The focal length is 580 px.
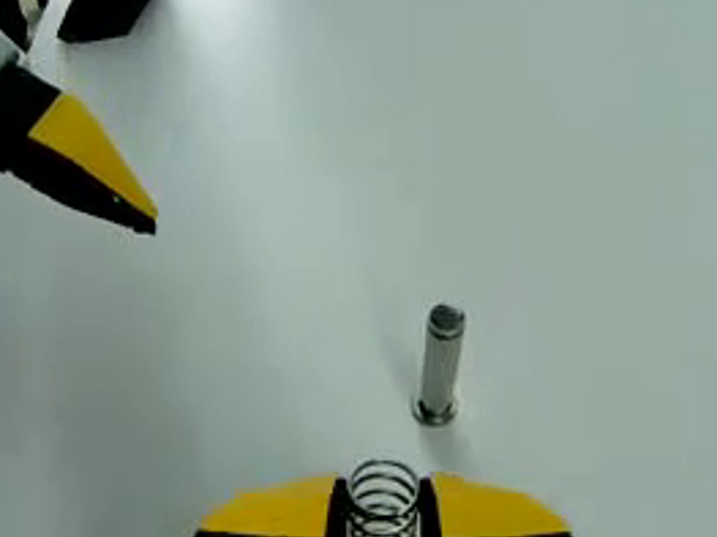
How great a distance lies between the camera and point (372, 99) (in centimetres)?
35.7

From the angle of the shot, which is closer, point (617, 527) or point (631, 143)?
point (617, 527)

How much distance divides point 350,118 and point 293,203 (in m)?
0.081

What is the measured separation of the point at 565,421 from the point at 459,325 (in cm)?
7.6

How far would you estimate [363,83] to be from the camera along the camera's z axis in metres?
0.371

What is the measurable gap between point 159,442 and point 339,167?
0.175 metres

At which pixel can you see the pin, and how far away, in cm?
[440,363], 17.9 cm

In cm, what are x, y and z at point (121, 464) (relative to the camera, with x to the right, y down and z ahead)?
(-9.2, 7.8, 20.2)

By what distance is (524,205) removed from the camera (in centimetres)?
28.9

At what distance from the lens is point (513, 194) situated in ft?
0.963

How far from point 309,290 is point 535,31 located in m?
0.307

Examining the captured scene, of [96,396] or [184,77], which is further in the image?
[184,77]

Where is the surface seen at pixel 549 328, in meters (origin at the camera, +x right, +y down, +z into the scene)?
(0.081, 0.027, 0.238)

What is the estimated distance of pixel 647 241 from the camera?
0.268 metres

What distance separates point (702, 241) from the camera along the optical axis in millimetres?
267

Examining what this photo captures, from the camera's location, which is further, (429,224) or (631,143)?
(631,143)

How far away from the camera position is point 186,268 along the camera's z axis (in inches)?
10.53

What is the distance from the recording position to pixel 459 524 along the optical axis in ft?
0.286

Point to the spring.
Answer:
(380, 532)
